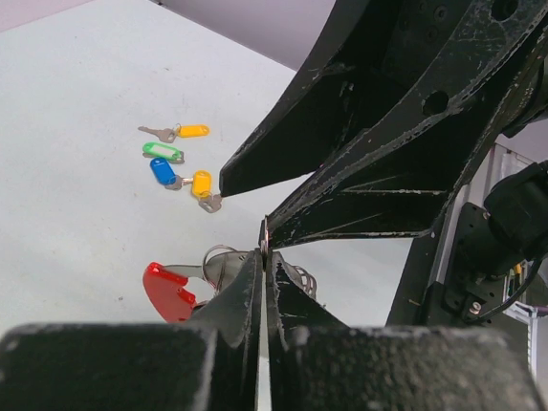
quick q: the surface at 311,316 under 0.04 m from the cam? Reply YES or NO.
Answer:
NO
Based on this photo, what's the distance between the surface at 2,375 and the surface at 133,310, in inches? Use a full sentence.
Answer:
Measured point to point, the surface at 2,375 and the surface at 133,310 are 14.0 in apart.
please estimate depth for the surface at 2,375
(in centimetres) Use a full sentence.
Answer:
The estimated depth of the surface at 2,375 from the camera is 3.1 cm.
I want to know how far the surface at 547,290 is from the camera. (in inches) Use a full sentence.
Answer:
The depth of the surface at 547,290 is 19.3 in.
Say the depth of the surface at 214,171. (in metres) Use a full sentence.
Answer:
From where the picture was taken, the surface at 214,171 is about 0.498 m away.
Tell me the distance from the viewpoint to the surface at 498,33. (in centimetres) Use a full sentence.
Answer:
Relative to the camera, the surface at 498,33 sits at a depth of 11.5 cm.
